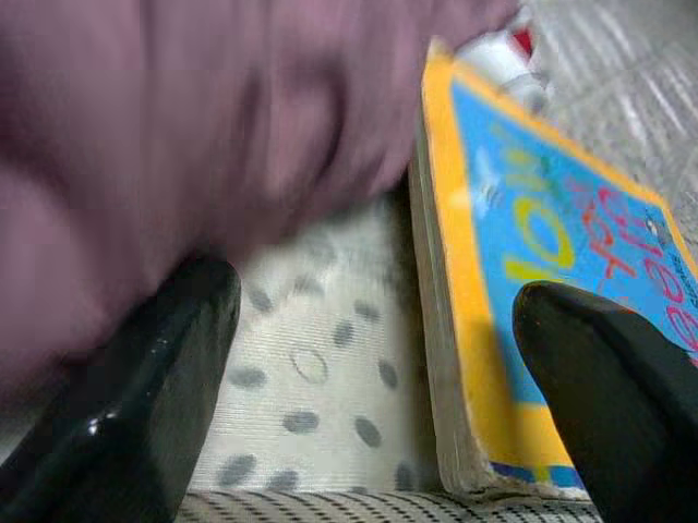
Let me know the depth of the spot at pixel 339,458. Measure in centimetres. 10.0 centimetres
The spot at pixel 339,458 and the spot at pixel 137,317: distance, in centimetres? 5.7 centimetres
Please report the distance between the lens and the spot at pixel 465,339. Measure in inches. 4.3 inches
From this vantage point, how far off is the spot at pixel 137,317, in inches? 2.6 inches
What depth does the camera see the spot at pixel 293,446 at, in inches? 3.8 inches
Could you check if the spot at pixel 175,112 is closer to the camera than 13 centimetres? Yes
